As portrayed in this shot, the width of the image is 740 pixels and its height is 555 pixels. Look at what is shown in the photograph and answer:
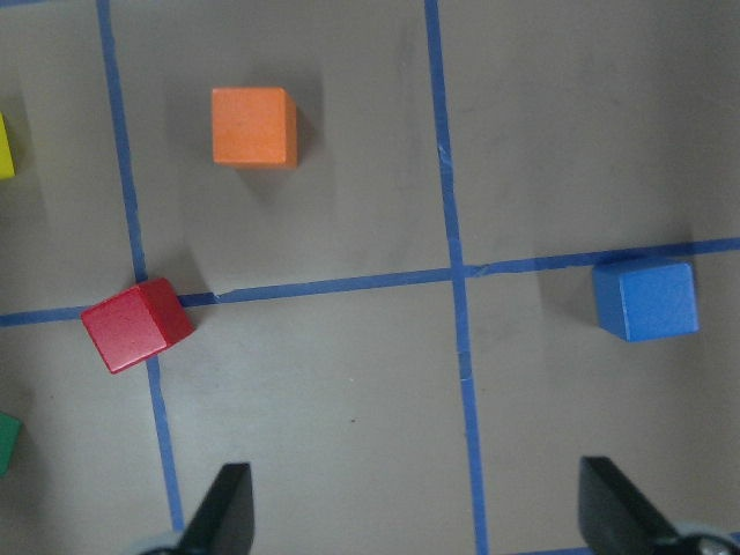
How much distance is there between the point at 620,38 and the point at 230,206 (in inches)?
12.55

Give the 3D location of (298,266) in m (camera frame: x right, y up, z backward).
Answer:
(-0.061, 0.006, -0.417)

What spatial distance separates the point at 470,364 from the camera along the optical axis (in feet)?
1.390

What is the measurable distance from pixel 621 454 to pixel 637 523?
1.182 ft

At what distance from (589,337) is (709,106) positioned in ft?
0.640

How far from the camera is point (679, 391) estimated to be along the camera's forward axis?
424mm

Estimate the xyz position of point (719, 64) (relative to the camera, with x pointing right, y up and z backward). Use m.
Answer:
(0.256, 0.157, -0.396)

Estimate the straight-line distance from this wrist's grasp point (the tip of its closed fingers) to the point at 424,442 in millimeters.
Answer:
283

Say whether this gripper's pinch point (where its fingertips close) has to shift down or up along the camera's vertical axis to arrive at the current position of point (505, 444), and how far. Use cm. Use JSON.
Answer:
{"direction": "down", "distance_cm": 7.8}

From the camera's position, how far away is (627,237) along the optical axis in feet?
1.349

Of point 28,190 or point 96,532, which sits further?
point 96,532

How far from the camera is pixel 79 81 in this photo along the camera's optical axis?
404 mm

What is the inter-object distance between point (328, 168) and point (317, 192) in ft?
0.067

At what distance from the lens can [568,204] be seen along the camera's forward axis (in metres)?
0.409

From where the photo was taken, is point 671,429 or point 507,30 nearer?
point 507,30

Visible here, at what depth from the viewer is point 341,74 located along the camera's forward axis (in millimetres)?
401

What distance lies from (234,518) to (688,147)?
416mm

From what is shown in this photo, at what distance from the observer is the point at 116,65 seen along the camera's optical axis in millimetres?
402

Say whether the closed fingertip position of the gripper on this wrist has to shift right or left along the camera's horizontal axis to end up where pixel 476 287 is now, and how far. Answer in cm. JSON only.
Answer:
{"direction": "right", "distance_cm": 6.7}

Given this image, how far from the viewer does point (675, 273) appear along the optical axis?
365mm

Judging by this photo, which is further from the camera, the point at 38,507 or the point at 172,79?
the point at 38,507

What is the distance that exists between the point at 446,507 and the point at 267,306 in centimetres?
21.9

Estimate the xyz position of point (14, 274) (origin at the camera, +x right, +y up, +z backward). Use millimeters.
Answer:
(-287, -1, -421)

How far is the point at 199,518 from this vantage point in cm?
11.6

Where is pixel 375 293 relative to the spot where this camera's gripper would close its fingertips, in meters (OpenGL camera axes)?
(-0.012, 0.045, -0.259)
